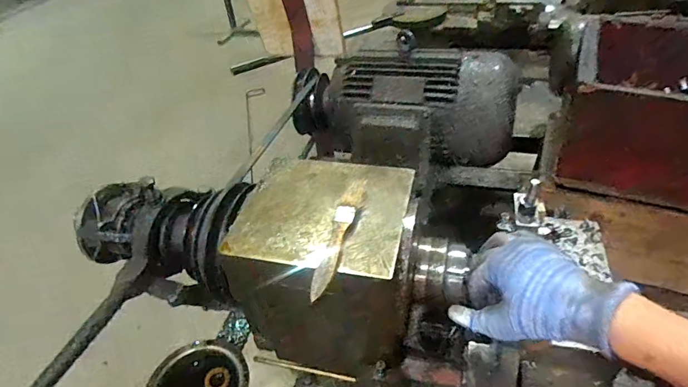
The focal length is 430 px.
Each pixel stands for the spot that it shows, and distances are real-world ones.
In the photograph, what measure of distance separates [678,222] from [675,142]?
4.52 inches

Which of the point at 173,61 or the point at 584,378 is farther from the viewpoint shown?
the point at 173,61

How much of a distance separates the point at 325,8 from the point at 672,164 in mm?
658

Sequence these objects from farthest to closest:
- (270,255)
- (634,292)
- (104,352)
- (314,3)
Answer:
(104,352), (314,3), (270,255), (634,292)

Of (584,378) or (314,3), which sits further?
(314,3)

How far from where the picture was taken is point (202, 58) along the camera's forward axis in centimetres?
160.5

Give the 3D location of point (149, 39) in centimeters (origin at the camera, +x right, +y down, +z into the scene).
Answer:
(-72.6, -57.5, 159.9)

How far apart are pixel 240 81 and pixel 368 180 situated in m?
1.254

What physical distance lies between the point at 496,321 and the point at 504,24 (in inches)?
40.92

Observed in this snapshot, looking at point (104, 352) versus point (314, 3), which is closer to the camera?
point (314, 3)

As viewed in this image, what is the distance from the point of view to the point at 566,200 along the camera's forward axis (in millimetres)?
647

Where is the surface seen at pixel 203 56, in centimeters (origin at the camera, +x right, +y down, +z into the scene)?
(-52.6, -51.3, 160.3)

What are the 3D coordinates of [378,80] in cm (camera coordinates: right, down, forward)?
(5.7, -18.4, 69.6)

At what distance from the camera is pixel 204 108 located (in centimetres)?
161.4

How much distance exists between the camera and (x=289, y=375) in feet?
2.018

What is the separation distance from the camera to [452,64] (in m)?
0.685

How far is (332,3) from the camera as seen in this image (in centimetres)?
86.5

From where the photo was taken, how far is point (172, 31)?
1.580 m

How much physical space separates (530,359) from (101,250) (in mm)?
523

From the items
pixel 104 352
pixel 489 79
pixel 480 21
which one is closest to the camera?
pixel 489 79

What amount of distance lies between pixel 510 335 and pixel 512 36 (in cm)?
105.6

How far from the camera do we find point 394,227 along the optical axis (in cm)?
41.9

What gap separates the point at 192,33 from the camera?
1.557 m
